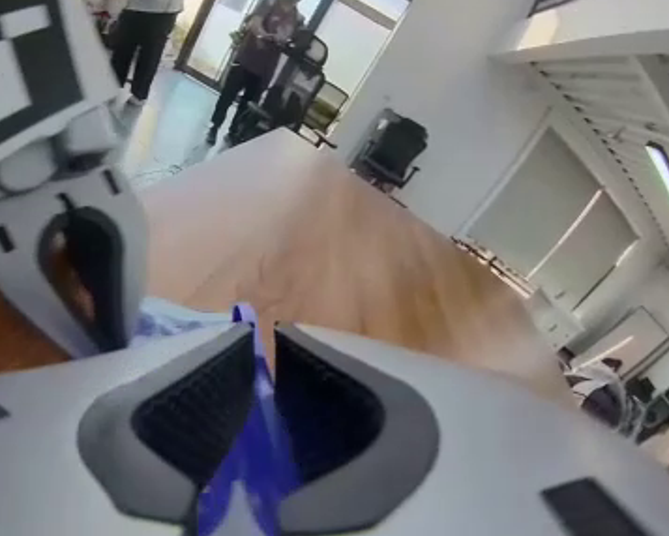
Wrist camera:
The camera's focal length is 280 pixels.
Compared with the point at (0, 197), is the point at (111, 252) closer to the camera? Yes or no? No
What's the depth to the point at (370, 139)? 332.0 cm
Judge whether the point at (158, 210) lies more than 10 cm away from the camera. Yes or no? Yes
